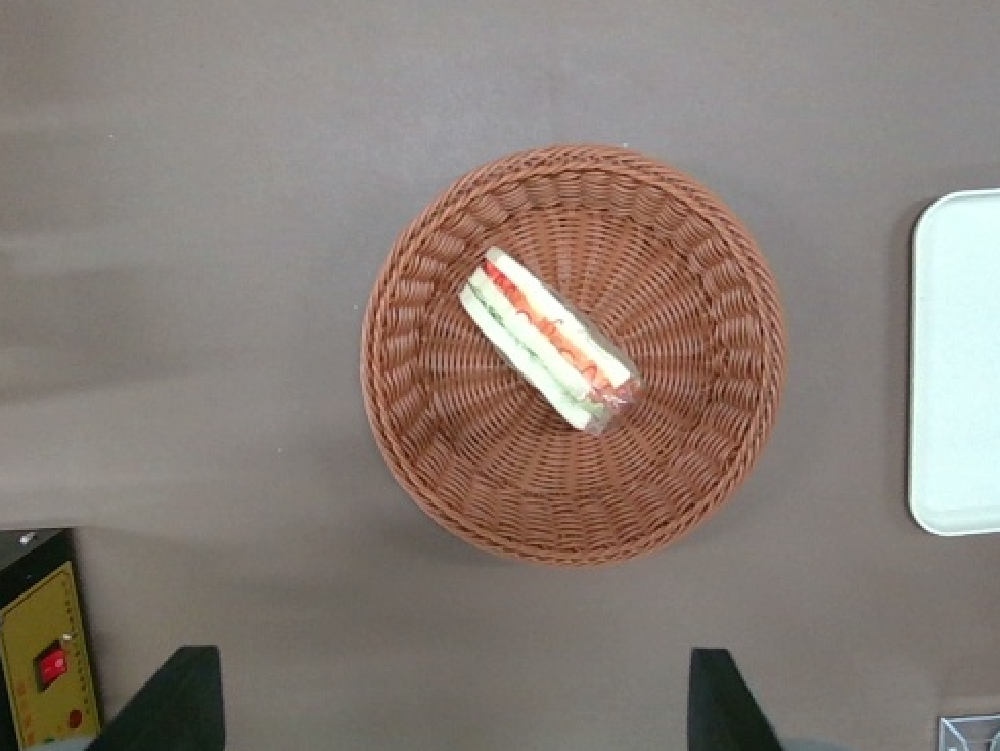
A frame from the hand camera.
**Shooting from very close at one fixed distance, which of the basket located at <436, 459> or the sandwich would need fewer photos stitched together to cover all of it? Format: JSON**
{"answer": "the sandwich"}

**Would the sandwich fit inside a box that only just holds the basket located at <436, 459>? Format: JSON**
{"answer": "yes"}

